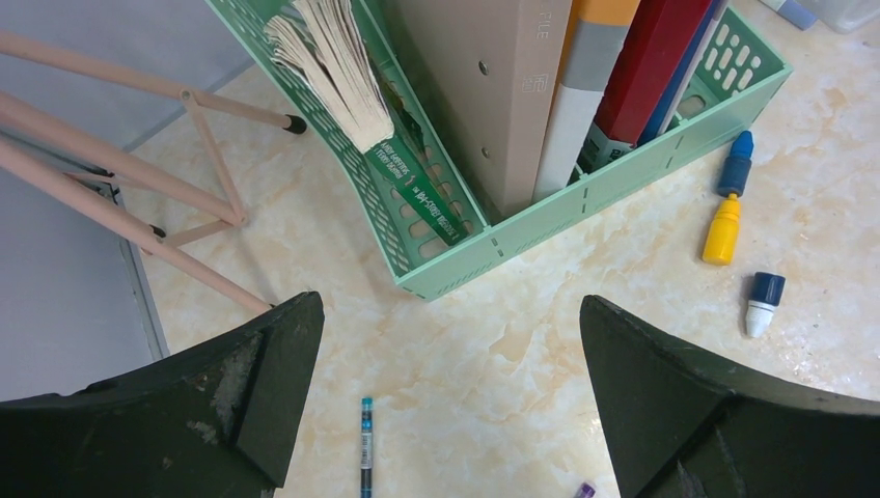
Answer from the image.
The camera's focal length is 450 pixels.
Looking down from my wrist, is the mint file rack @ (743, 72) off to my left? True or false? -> False.
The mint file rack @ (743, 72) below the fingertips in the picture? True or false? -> False.
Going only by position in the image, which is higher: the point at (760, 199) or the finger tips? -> The point at (760, 199).
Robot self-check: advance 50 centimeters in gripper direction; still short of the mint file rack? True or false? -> False.
